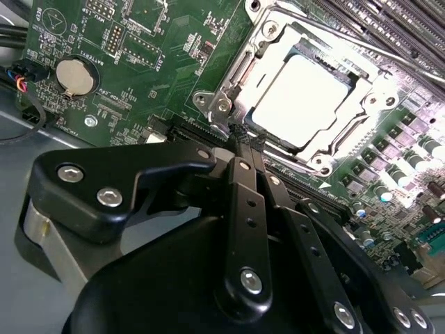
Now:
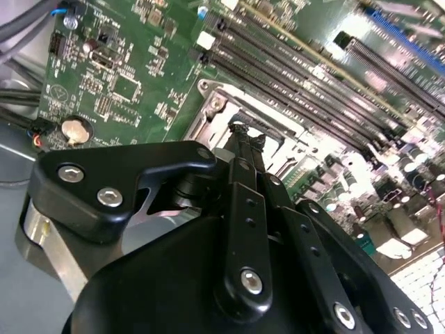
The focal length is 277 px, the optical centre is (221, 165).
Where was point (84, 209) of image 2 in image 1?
on the gripper
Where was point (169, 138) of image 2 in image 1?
[200, 87]
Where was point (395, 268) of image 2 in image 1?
out of view
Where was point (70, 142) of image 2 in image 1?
[68, 93]
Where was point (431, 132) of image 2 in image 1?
out of view
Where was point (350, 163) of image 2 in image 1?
[432, 121]
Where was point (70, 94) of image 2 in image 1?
[69, 23]
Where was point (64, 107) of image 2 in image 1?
[60, 43]
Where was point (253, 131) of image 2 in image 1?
[317, 71]
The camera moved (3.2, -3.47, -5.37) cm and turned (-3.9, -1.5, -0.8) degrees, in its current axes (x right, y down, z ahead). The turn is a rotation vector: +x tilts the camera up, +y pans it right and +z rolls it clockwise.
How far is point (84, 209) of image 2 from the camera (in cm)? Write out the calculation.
Same point in image 1: it moves with the camera, so can't triangulate
Depth by eye ≈ 6.7 cm
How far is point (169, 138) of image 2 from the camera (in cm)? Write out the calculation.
Same point in image 1: (200, 87)
Lens distortion: small
Corrected for the turn = (200, 87) rotated by (3.9, 1.5, 0.8) degrees = (208, 66)
Disparity in y = 66 − 138 = -72 px
Pixels from centre = 66 − 165 = -99 px
Depth = (focal length × move down − pixels from centre × move ahead) / disparity = (277 × (-3.47) − (-99) × (-5.37)) / (-72) = (-961.19 − 531.63) / (-72) = -1492.82 / (-72) = 20.7 cm
